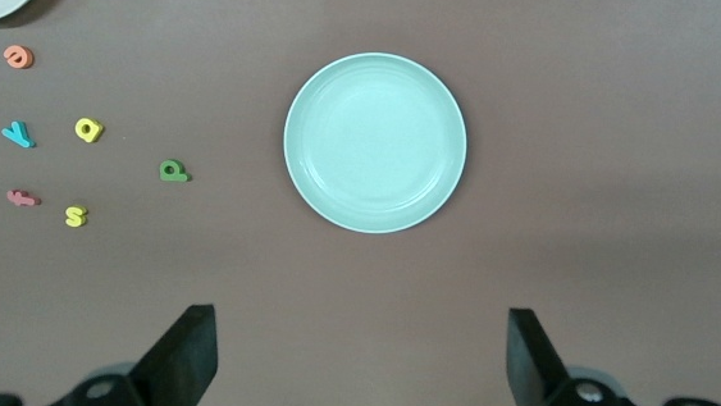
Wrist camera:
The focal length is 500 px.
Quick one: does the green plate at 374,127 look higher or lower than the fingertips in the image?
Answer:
higher
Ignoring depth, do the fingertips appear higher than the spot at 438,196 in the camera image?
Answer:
no
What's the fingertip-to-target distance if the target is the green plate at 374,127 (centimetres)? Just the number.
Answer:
39.6
